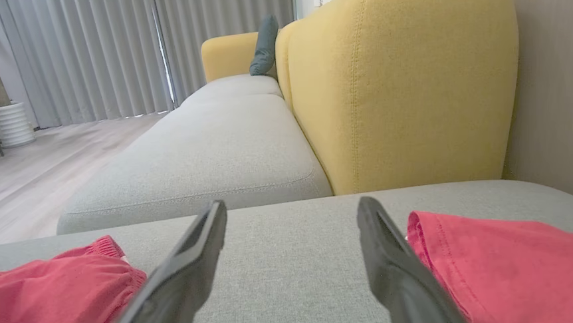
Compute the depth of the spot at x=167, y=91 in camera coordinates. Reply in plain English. In camera coordinates, the spot at x=167, y=91 has a depth of 371.9 cm.
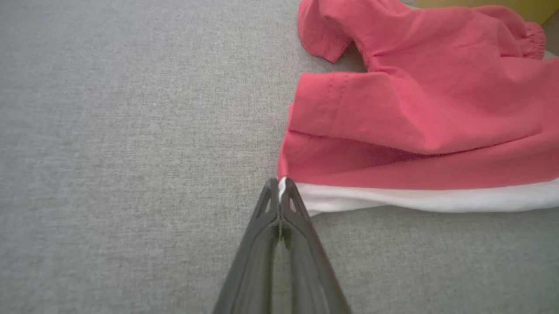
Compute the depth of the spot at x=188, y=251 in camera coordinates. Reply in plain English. In camera coordinates, the spot at x=188, y=251 has a depth of 9.3 cm.
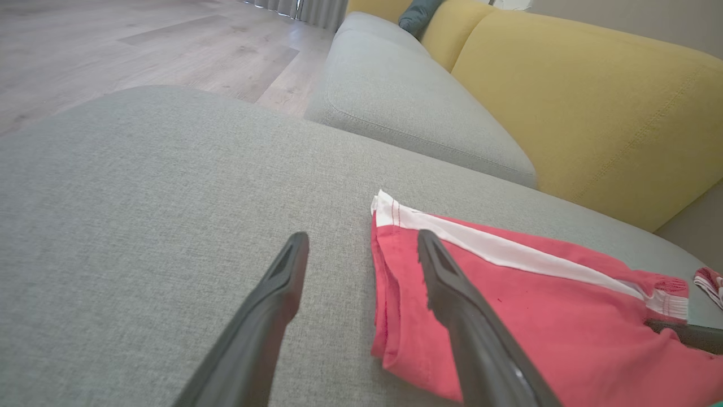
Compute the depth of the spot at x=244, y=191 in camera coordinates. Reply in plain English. In camera coordinates, the spot at x=244, y=191 has a depth of 21.9 cm.
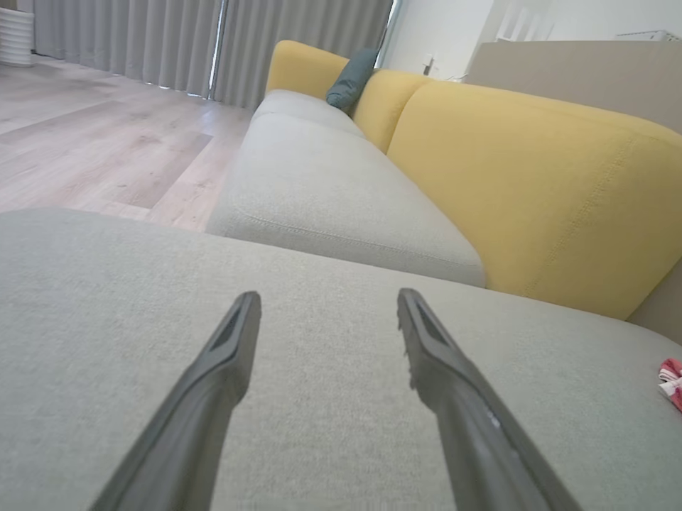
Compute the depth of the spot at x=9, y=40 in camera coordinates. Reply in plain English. In camera coordinates, the spot at x=9, y=40 has a depth of 223.9 cm.
